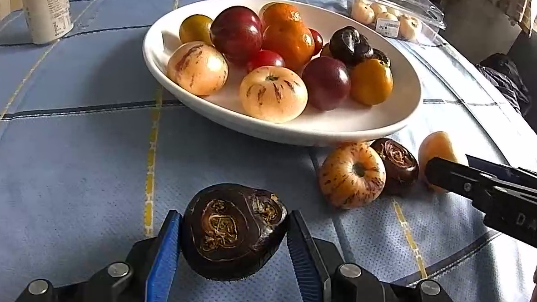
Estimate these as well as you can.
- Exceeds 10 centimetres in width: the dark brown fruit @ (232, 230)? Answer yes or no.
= no
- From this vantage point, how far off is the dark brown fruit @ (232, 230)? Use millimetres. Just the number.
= 109
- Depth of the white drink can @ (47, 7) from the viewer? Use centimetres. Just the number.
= 25.5
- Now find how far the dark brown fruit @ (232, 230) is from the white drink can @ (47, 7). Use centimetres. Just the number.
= 34.1
